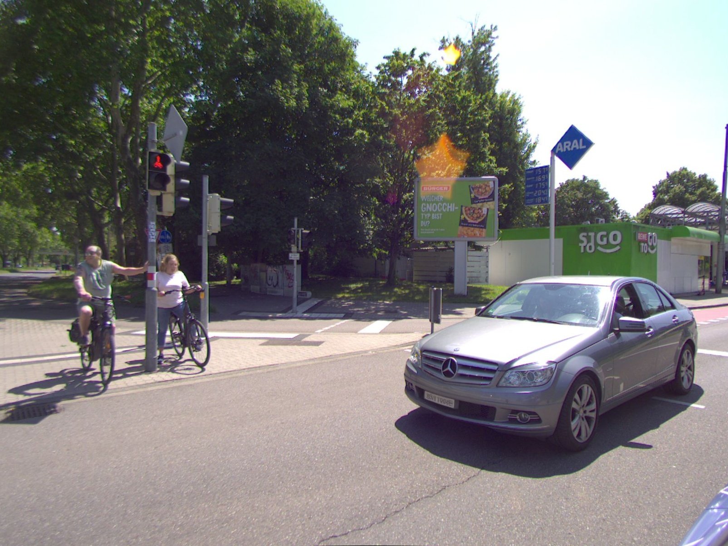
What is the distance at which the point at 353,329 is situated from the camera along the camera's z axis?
1131 cm

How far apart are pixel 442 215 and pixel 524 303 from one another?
49.8 feet

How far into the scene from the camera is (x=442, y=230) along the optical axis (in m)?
21.0

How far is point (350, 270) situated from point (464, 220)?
18.5m

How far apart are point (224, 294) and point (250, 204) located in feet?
15.6

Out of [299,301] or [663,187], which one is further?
[663,187]

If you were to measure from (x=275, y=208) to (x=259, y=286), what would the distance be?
4.99 m

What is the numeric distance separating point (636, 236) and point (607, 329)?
2157 cm

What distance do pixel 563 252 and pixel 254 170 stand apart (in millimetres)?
17757

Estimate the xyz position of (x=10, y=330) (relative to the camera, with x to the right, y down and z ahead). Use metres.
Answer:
(-8.21, 1.28, 10.64)

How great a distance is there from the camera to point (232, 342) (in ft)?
30.5

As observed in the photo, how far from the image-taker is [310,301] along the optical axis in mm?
19298

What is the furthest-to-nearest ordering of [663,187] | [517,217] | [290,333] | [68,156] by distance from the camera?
[663,187]
[517,217]
[68,156]
[290,333]

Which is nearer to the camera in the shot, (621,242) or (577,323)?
(577,323)

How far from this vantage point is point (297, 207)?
19744 millimetres

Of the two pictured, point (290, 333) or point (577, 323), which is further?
point (290, 333)

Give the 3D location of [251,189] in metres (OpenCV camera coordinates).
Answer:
(-4.95, -3.54, 19.94)

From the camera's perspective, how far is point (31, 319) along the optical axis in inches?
482

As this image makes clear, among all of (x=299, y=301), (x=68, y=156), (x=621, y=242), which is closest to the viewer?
(x=299, y=301)

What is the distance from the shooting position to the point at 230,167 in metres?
20.3

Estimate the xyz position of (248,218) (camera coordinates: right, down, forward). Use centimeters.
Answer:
(-497, -226, 1955)

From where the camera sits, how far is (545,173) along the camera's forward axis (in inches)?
876

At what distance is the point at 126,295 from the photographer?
21.2 feet
